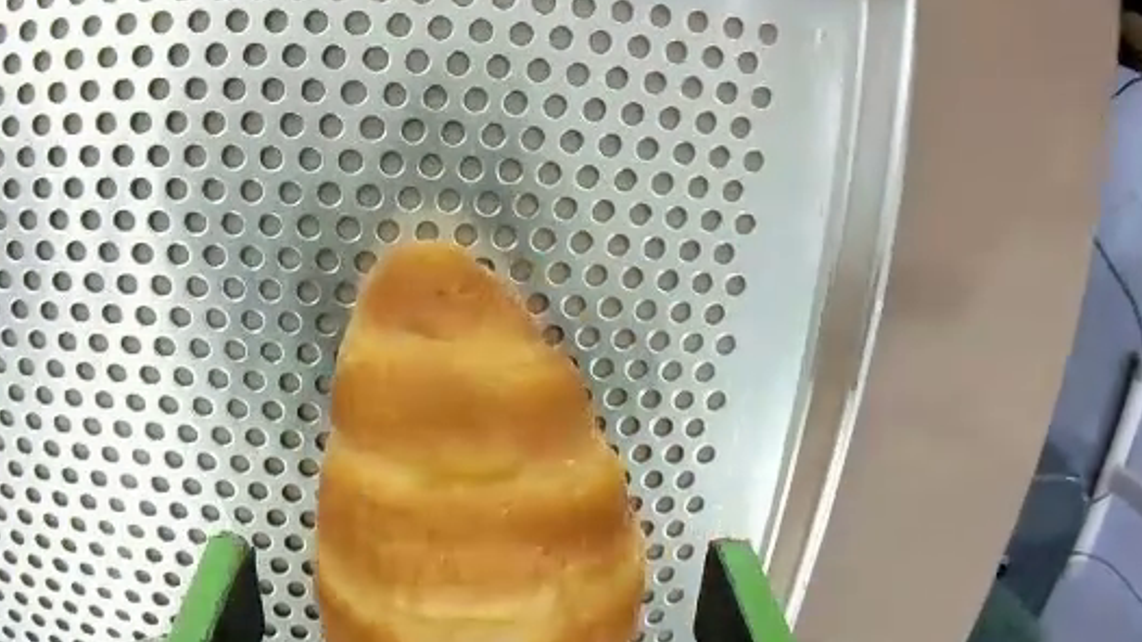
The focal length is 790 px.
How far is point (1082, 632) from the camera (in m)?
1.378
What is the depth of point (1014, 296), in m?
0.175
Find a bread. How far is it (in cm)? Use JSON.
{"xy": [472, 541], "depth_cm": 13.4}
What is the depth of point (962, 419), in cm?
18.5
